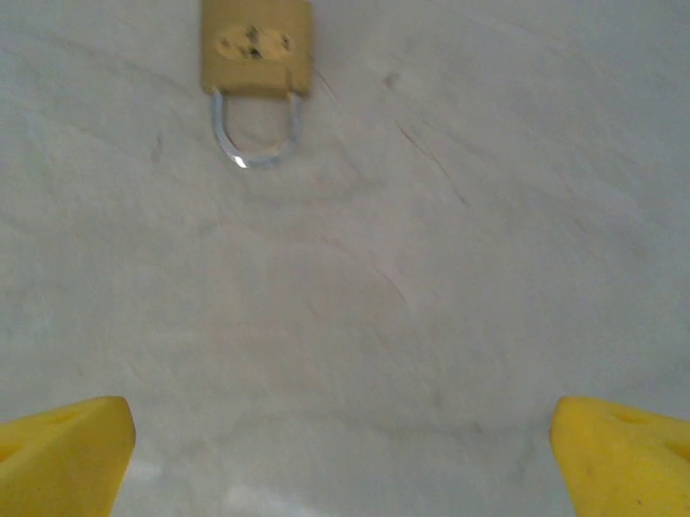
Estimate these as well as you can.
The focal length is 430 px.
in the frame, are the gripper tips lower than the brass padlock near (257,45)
Yes
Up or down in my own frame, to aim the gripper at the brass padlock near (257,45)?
Up
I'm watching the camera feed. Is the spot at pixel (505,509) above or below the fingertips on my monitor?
Below
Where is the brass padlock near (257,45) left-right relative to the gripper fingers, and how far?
Left: 35 mm
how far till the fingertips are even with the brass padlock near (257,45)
131 mm
